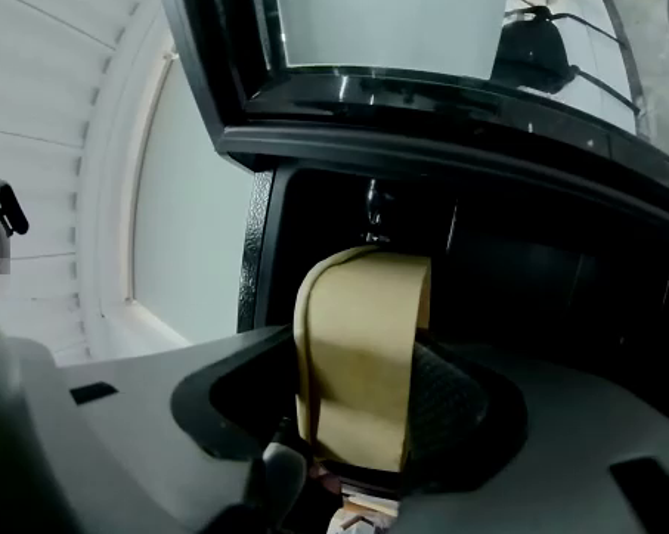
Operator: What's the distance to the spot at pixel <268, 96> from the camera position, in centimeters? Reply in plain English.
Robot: 9.2cm from the camera.
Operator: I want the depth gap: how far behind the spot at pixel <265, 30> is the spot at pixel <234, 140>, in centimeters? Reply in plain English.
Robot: Depth difference is 3.8cm.
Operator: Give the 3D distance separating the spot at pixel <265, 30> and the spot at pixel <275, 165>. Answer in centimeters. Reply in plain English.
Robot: 10.0cm
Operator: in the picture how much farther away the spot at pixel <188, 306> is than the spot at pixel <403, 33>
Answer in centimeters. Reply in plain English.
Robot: The gap is 109.9cm.
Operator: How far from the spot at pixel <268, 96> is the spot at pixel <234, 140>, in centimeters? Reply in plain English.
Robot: The distance is about 3.2cm.
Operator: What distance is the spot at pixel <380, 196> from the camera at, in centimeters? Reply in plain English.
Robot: I'd say 17.9cm.
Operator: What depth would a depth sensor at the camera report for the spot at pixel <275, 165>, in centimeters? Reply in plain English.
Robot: The camera is 16.3cm from the spot at pixel <275, 165>.
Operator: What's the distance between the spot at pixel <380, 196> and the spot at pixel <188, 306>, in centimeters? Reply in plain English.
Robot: Around 133.2cm.
